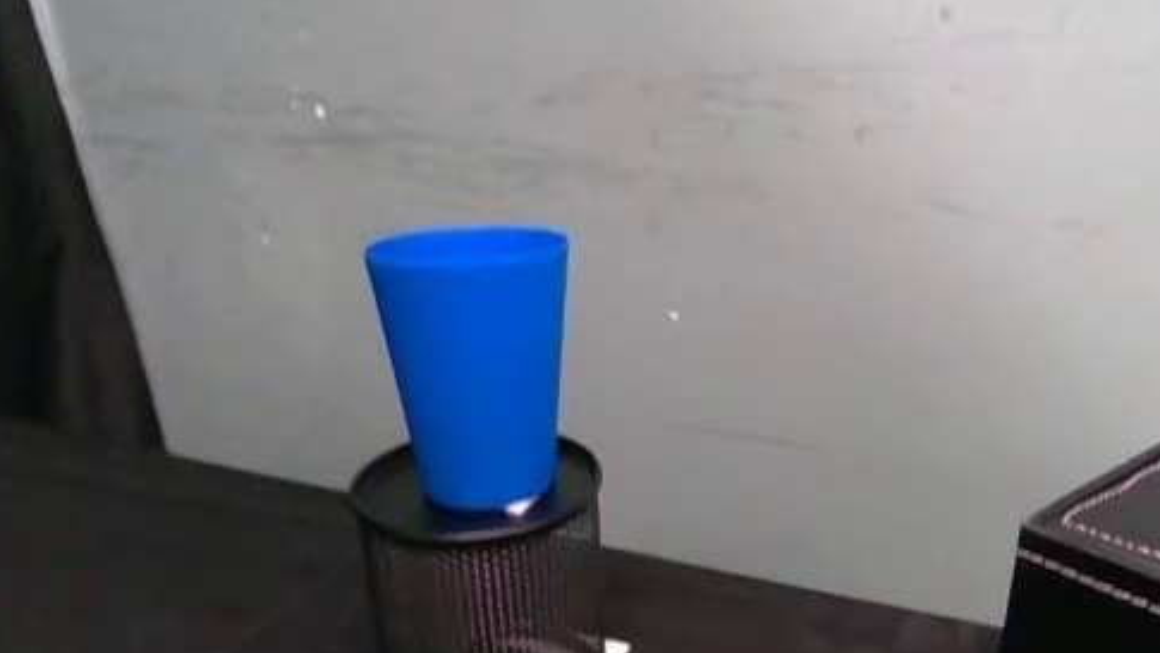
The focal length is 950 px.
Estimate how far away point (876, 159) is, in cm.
61.6
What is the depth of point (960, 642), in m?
0.398
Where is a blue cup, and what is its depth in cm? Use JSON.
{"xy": [467, 297], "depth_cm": 27.0}
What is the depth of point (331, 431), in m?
0.924
